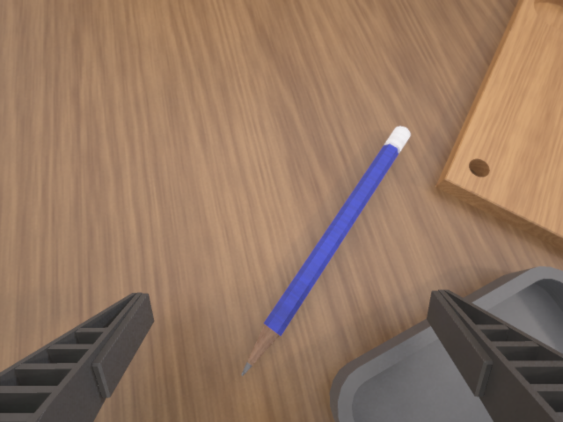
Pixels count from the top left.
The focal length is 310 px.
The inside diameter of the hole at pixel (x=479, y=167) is 0.9 centimetres.
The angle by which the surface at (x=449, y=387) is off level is 0 deg.
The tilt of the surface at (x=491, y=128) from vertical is 90 deg.
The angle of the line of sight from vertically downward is 21 deg.
